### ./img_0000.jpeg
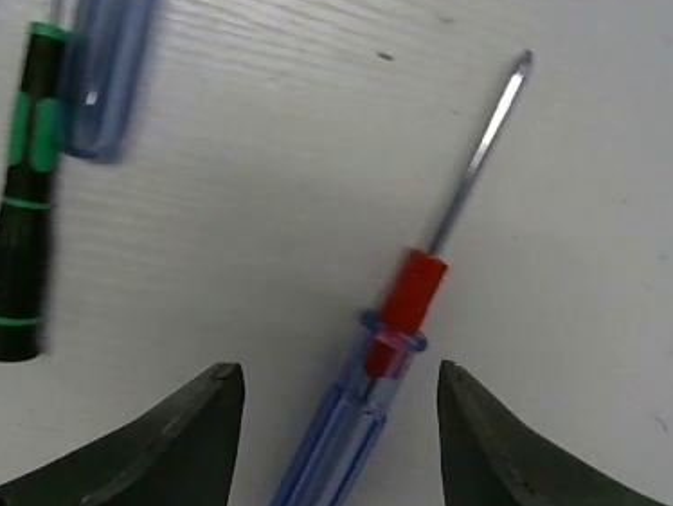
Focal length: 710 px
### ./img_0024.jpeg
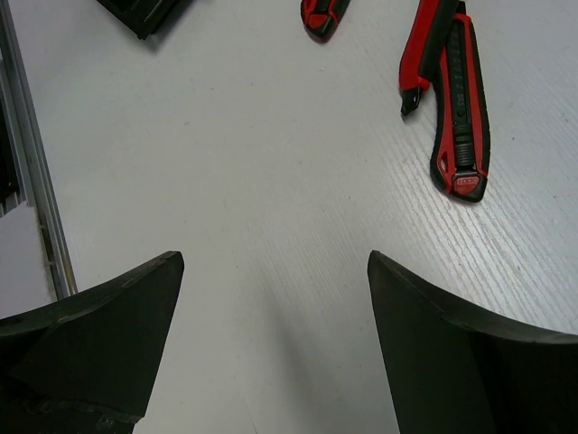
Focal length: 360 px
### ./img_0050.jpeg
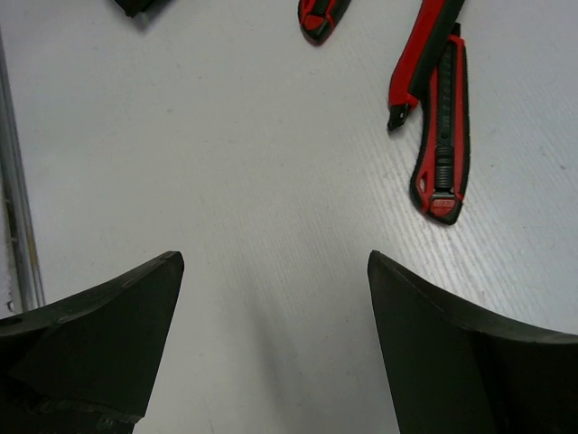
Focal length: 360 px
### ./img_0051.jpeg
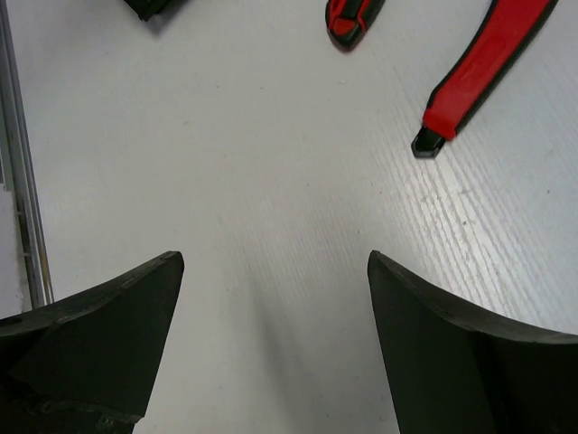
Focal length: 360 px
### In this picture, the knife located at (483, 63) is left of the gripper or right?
Hmm, right.

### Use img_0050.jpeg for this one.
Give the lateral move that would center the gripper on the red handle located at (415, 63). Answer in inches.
Best guess: 3.9 inches right.

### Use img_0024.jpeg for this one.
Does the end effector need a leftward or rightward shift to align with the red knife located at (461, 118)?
I'd say right.

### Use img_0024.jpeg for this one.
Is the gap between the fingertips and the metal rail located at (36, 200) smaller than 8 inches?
no

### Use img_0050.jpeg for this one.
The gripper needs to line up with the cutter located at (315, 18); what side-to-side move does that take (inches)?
Best guess: 1.1 inches right.

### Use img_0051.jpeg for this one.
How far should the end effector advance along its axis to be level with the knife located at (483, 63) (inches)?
Approx. 5.9 inches.

